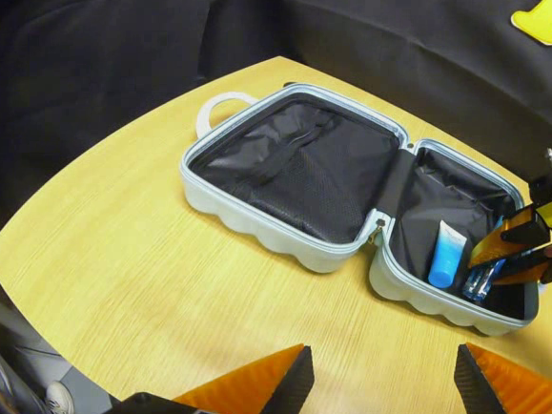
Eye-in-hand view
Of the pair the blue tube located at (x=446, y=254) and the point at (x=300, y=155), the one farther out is the point at (x=300, y=155).
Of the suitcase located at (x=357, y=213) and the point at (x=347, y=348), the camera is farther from the suitcase located at (x=357, y=213).
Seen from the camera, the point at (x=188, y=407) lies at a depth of 7.9 cm.
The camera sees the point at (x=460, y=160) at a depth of 42.6 cm.
